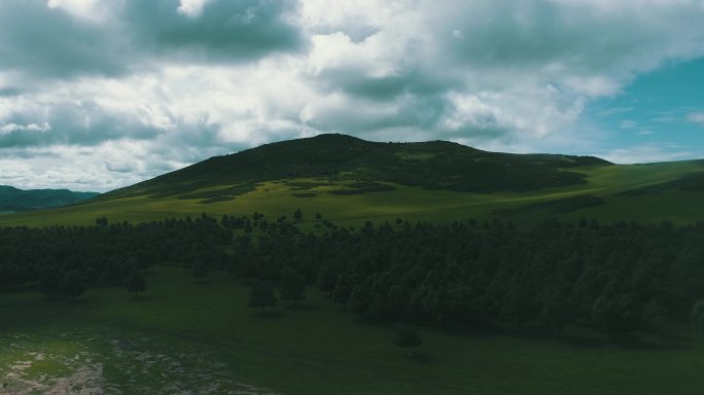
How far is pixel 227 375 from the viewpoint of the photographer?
76.9 meters

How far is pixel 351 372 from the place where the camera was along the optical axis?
7800cm

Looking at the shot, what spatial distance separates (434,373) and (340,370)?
14.0m

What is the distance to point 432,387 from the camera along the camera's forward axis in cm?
7262

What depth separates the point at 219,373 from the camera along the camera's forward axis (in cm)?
7781

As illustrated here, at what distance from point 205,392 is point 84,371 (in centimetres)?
2129

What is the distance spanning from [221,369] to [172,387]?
8.59 m

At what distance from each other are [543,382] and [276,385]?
3710cm

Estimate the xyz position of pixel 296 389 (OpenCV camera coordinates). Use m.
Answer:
(-7.41, 25.83, 71.25)

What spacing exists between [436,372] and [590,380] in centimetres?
2116

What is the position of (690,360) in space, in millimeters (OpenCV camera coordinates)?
(50722, 24473, 79438)

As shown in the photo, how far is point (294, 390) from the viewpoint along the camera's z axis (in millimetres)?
70875

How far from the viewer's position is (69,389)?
71500mm

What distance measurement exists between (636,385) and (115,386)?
232ft

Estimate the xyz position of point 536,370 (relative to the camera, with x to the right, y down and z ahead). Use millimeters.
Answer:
(27214, 25546, 78000)

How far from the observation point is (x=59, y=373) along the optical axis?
77.4m

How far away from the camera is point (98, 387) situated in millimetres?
72375

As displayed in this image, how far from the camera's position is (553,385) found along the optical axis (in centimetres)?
7244
